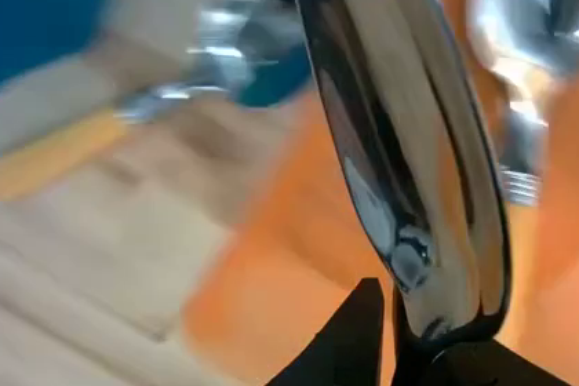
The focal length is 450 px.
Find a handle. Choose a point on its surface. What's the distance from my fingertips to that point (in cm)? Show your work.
Where the fingertips would meet: at (397, 300), depth ≈ 10.9 cm
Handle: at (26, 168), depth ≈ 19.6 cm
Ahead = object depth - fingertip depth = 19.6 - 10.9 = 8.7 cm
Right of the fingertips ≈ -15.5 cm
Down from the fingertips ≈ -4.3 cm
Distance = √(ahead² + right² + down²) = √(8.7² + (-15.5)² + (-4.3)²) = 18.3 cm
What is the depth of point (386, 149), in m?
0.075
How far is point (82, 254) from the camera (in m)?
0.224
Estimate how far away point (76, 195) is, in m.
0.208
